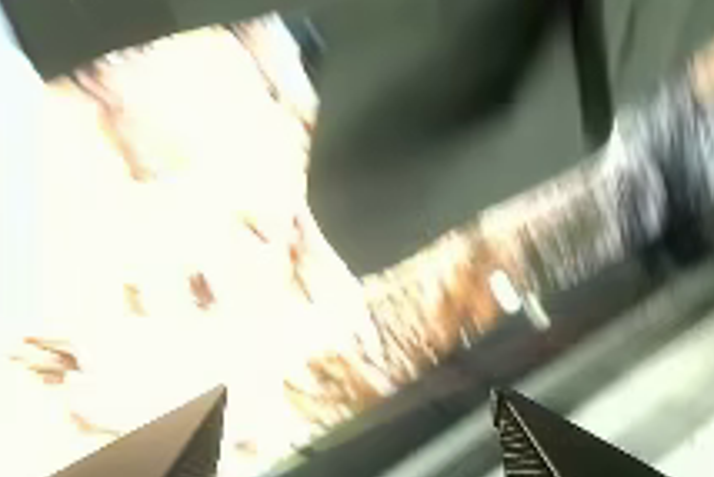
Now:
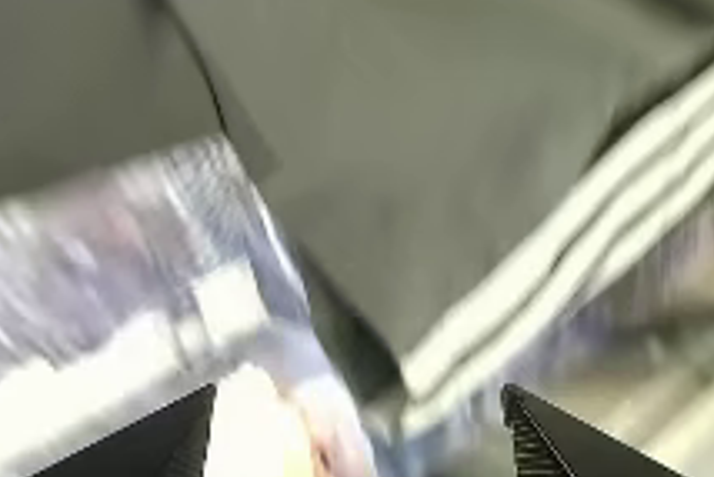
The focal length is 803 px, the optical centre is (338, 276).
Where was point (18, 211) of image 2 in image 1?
[74, 96]
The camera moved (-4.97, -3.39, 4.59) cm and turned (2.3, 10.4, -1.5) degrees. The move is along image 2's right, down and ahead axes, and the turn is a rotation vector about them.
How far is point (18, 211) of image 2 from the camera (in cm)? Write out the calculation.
In image 1: (74, 96)
Lens distortion: small
Corrected for the turn = (74, 96) rotated by (-2.3, -10.4, 1.5) degrees = (-92, 107)
Parallax in x = -92 − 18 = -110 px
Pixels from centre = -92 − 338 = -430 px
Depth = (focal length × move right − pixels from centre × move ahead) ÷ parallax = (803 × (-4.97) − (-430) × 4.59) ÷ (-110) = (-3990.91 − (-1973.7)) ÷ (-110) = -2017.21 ÷ (-110) = 18.3 cm
